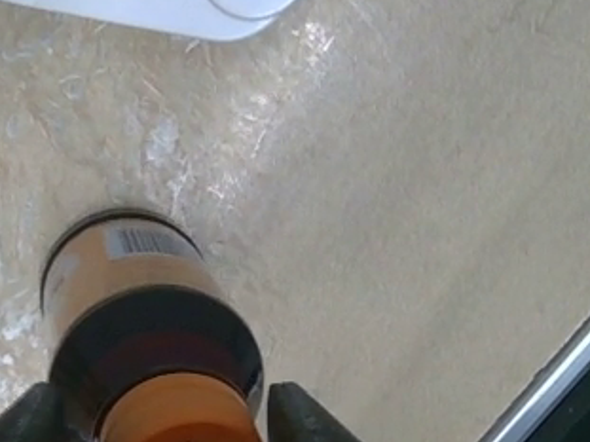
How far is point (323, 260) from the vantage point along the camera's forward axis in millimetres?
240

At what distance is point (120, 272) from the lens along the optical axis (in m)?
0.174

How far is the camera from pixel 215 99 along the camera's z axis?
21.7 cm

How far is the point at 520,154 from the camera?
25.2 centimetres

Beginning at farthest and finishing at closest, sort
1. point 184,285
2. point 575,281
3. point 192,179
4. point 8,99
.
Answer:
1. point 575,281
2. point 192,179
3. point 8,99
4. point 184,285

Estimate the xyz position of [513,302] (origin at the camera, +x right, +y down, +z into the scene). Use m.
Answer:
(0.066, 0.026, 0.265)

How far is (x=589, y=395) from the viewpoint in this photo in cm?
27.5

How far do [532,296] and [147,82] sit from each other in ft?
0.450

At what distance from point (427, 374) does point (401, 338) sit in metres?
0.017

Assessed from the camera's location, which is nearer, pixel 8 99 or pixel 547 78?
pixel 8 99

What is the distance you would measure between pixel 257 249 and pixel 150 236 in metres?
0.042

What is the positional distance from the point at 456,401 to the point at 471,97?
3.76 inches

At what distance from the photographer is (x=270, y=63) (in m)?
0.220

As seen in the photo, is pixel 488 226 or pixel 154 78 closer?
pixel 154 78

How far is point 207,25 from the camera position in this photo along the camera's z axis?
0.614 ft

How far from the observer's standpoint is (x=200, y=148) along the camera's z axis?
0.719ft

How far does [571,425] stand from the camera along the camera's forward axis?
0.902 feet

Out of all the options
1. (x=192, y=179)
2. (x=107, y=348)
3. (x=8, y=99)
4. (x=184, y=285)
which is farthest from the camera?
(x=192, y=179)

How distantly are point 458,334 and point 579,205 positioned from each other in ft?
0.171

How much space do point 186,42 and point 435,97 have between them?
0.071m

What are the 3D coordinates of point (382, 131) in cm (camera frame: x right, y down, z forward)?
(2.3, -2.4, 23.5)

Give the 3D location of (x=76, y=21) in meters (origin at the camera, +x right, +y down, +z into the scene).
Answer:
(-0.053, -0.048, 0.201)

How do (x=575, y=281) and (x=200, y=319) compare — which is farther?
(x=575, y=281)
